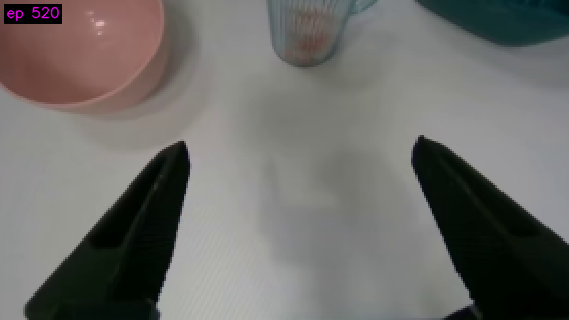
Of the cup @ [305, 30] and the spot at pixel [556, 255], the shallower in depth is the spot at pixel [556, 255].
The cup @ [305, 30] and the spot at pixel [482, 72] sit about 0.208 metres from each other.
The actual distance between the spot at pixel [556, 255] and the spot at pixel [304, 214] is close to 0.217 metres.
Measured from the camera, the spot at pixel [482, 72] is 0.326 metres away.
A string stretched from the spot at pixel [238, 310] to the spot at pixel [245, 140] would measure 0.156 metres.
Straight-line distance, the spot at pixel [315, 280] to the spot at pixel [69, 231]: 0.231 metres.
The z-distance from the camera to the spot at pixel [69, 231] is 0.270 metres.
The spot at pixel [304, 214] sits 0.281 metres from the camera.
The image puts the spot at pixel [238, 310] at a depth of 0.259 metres.
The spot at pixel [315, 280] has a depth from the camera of 0.267 metres.
